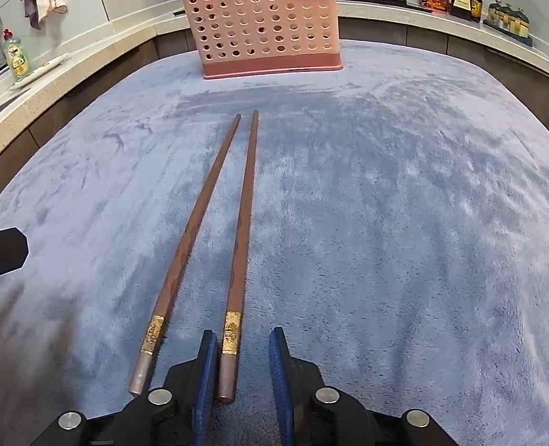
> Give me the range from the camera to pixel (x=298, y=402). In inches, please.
2.8 in
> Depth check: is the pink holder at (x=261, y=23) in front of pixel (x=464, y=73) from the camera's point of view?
yes
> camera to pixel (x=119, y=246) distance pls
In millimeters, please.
169 mm
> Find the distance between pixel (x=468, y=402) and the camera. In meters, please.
0.088 m
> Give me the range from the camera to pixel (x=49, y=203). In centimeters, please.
22.0 cm
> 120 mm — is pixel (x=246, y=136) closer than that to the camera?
no
